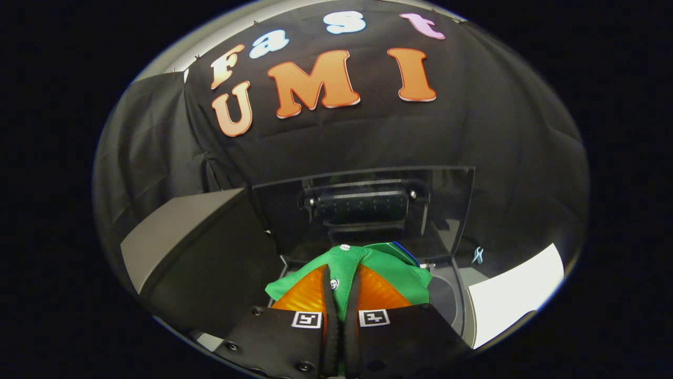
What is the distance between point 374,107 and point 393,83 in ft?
0.512

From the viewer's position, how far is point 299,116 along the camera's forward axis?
2.285ft

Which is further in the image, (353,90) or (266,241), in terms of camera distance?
(353,90)

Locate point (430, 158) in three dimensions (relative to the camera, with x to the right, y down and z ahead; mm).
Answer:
(401, -196, 681)

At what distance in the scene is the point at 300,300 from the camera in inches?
3.28

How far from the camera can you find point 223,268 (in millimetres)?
261

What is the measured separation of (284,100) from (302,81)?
0.451 feet

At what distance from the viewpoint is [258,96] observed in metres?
0.659

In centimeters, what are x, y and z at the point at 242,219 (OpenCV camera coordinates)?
(-21.7, 5.7, 33.2)

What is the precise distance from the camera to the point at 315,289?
96mm

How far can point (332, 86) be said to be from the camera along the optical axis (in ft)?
1.936

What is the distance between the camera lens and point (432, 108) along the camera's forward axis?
0.560 meters

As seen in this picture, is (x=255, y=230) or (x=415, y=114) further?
(x=415, y=114)

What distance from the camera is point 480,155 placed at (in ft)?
1.976

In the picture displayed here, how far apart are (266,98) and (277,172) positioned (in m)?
0.467

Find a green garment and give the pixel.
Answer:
[386, 268]

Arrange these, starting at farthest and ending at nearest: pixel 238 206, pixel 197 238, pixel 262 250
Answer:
pixel 262 250
pixel 238 206
pixel 197 238

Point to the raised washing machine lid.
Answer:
(363, 210)

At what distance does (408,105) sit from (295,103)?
19.53 inches
